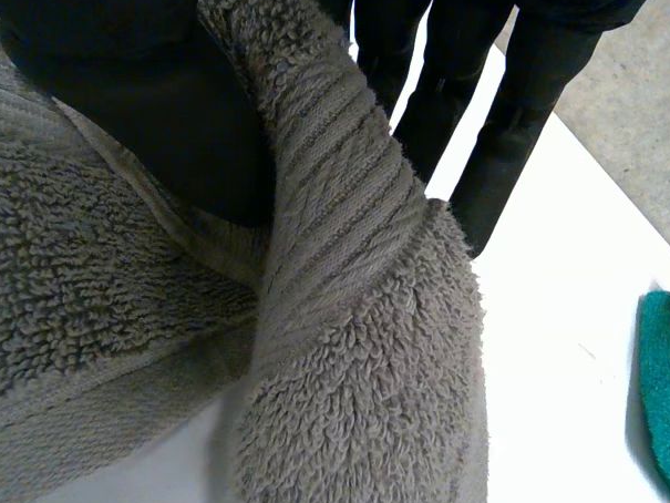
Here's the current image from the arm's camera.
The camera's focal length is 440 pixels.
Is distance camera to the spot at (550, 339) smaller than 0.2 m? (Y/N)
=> N
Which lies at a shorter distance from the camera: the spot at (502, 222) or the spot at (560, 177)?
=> The spot at (502, 222) is in front.
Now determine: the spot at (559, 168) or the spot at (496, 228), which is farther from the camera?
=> The spot at (559, 168) is deeper.
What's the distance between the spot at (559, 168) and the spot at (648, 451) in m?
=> Approximately 0.278 m.
